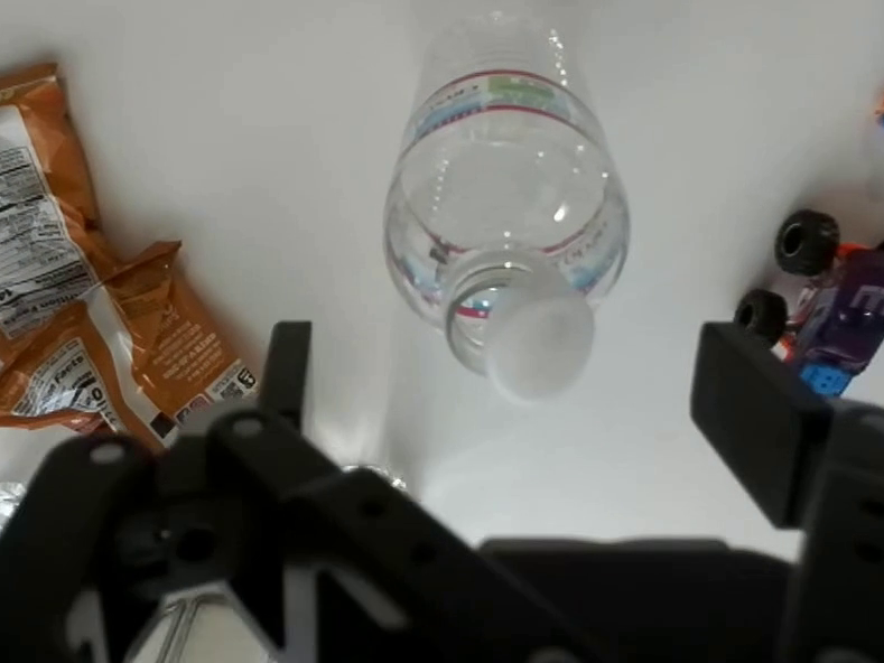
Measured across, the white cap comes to 22 mm.
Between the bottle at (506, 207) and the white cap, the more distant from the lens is the bottle.
